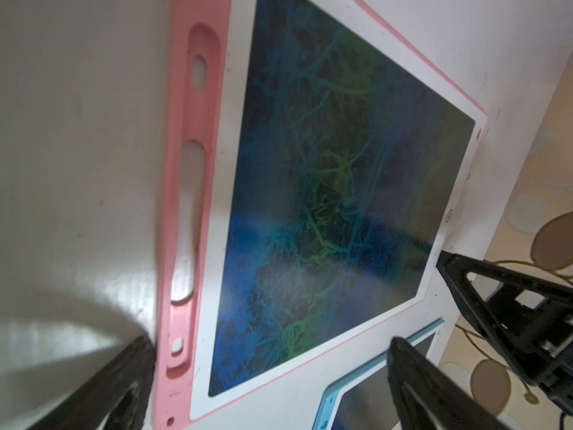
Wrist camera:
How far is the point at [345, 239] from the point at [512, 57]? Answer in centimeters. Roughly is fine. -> 24 cm
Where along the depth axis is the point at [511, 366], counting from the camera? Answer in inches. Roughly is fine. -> 8 in
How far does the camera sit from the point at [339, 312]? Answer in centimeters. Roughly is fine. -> 18 cm
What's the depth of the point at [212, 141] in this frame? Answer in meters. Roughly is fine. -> 0.09 m
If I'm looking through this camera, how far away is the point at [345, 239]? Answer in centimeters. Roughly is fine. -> 15 cm
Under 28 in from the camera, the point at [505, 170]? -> yes
